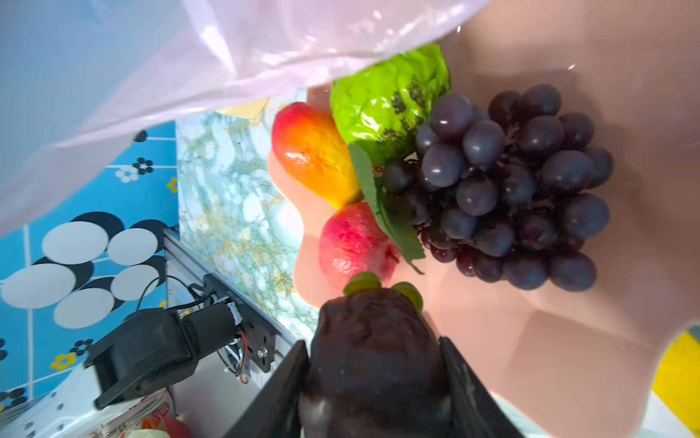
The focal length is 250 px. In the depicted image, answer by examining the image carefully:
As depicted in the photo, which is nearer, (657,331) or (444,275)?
(657,331)

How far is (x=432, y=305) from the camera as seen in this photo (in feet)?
0.593

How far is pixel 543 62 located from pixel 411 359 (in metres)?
0.150

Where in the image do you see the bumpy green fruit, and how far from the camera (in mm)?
[387, 102], 119 mm

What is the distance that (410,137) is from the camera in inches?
5.14

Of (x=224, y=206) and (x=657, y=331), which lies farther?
(x=224, y=206)

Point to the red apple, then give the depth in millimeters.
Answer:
(352,243), 149 millimeters

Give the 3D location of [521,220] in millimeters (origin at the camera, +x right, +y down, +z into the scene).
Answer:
(70, 3, 112)

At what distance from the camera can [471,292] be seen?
6.47 inches

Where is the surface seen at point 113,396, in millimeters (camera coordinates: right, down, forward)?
(-264, 176, 252)

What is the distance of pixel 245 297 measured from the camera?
381 mm

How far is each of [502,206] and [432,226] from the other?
0.125 ft

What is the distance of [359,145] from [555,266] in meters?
0.109

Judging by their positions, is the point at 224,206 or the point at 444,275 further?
the point at 224,206

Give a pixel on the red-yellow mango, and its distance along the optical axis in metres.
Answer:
[314,152], 0.157 metres

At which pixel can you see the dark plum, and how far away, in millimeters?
[373,326], 82 millimeters

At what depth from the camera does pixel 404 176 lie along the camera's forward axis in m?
0.132

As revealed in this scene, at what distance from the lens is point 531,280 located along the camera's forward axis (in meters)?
0.113

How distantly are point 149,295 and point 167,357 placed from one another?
15.66 inches

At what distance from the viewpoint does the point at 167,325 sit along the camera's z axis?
0.982ft

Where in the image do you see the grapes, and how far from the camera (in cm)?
(511, 190), 11.0 cm

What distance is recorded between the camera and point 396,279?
0.178 metres
